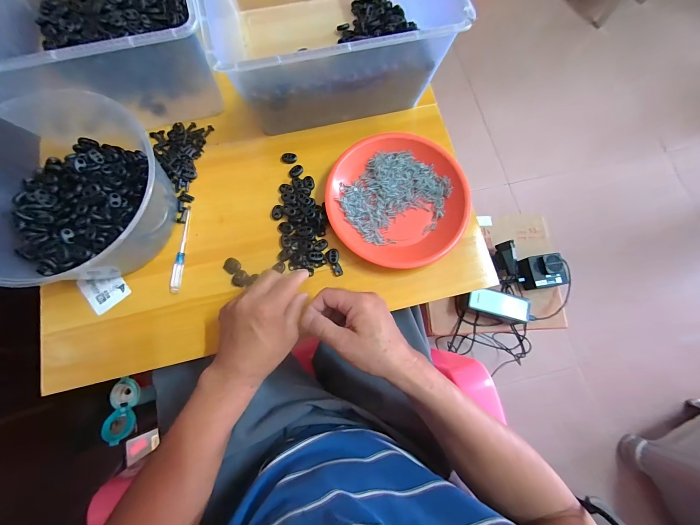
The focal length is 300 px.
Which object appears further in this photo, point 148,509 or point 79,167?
point 79,167

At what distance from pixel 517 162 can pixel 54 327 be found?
201.0 centimetres

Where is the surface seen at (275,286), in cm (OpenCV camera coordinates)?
(-8.5, 2.7, 33.6)

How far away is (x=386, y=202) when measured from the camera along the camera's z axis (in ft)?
1.380

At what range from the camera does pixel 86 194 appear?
1.256ft

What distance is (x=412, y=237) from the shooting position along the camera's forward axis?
41.8 centimetres

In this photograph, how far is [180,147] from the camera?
1.430 feet

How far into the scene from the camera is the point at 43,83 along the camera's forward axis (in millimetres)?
398

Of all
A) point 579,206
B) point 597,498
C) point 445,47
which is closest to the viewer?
point 445,47

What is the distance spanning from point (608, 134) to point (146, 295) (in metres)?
1.701

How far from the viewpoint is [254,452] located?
397 mm

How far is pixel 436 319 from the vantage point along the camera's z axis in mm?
663

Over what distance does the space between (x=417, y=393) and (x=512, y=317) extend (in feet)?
1.434

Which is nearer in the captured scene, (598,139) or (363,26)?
(363,26)

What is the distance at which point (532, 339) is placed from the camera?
91.0 cm

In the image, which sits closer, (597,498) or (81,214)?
(81,214)

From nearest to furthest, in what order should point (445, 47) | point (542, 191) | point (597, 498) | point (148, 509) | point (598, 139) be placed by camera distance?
point (148, 509) → point (445, 47) → point (597, 498) → point (598, 139) → point (542, 191)

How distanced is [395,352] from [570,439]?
36.10 inches

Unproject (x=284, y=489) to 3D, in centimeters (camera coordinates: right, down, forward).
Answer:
(-6.9, 24.0, 31.4)

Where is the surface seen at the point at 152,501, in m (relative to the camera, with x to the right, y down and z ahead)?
(-0.184, 0.222, 0.276)

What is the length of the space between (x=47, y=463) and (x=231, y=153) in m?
0.781

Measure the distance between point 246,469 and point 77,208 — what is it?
401mm

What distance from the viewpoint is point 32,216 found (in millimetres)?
380
